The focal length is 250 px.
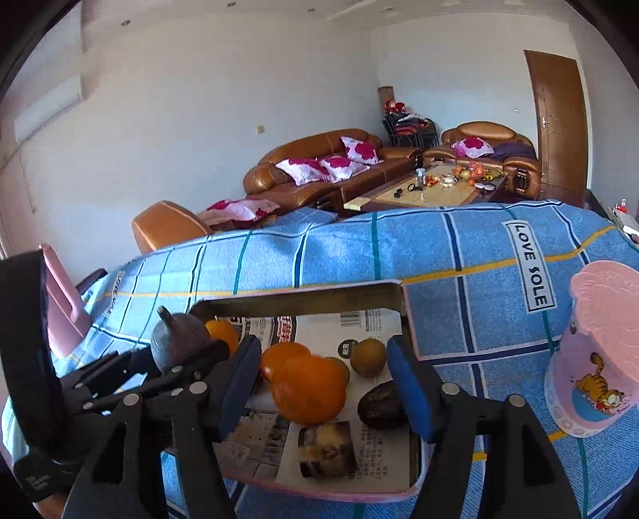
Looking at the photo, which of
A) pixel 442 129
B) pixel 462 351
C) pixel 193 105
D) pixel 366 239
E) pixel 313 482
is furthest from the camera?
pixel 442 129

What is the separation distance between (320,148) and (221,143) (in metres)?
1.11

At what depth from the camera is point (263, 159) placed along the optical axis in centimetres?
236.5

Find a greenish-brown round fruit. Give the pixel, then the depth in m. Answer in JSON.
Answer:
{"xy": [368, 357], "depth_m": 0.160}

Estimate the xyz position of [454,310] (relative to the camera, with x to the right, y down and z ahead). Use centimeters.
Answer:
(11.4, 3.0, 18.9)

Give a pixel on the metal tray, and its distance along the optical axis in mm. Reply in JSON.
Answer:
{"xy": [296, 294], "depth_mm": 213}

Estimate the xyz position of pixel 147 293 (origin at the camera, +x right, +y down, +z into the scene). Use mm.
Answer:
(-277, 30, 316)

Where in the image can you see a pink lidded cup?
(595,351)

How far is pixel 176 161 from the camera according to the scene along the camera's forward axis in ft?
6.03

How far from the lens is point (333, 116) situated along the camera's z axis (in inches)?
112.70

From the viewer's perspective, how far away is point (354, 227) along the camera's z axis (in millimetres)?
253

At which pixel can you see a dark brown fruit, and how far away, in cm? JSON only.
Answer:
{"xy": [380, 401], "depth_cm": 12.6}

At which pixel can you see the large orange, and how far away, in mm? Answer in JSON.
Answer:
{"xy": [310, 389], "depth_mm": 132}

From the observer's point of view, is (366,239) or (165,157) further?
(165,157)

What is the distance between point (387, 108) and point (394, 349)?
4.10 meters

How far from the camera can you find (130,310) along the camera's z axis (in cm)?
31.2

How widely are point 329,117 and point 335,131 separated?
306 mm

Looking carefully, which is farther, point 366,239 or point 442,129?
point 442,129

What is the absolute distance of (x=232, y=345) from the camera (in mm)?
199

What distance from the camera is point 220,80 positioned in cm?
178.7

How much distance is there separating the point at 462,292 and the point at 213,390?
0.661 ft

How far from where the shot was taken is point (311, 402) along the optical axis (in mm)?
128
